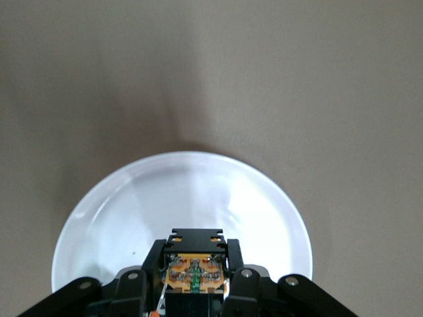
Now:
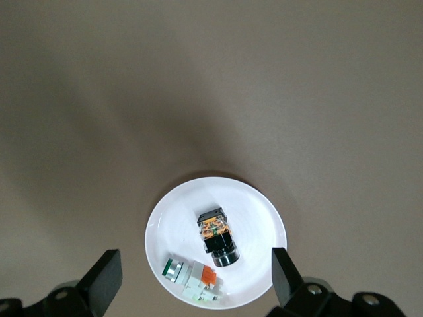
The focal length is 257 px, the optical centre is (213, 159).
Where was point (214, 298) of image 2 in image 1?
out of view
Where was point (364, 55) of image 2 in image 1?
out of view
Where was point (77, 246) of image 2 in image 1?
out of view
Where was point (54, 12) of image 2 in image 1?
out of view
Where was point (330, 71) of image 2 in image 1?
out of view
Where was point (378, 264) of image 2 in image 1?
out of view
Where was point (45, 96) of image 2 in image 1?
out of view
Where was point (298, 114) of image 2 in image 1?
[385, 112]
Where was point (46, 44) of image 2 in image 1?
out of view
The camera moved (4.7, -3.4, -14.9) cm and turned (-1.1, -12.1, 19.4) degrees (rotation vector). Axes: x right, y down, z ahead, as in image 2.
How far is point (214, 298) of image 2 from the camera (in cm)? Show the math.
Same point in image 1: out of view, so can't triangulate
Depth by eye: about 32.7 cm
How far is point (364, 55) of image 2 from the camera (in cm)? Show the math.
Same point in image 1: out of view, so can't triangulate
Depth by eye: about 30.1 cm
